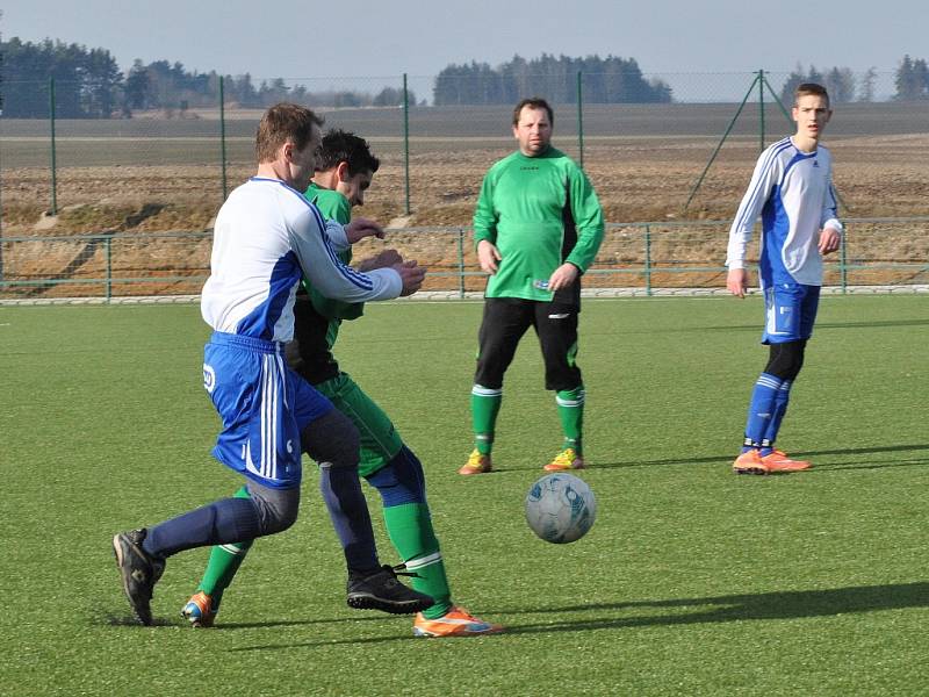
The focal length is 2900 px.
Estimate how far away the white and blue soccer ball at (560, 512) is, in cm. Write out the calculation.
Edge pixels: (524, 507), (596, 507)
Physical span: about 27.9 cm
Apparent span = 596 - 524 = 72 px
Distance from the camera = focal length * physical span / apparent span = 2900 * 27.9 / 72 = 1123.8 cm
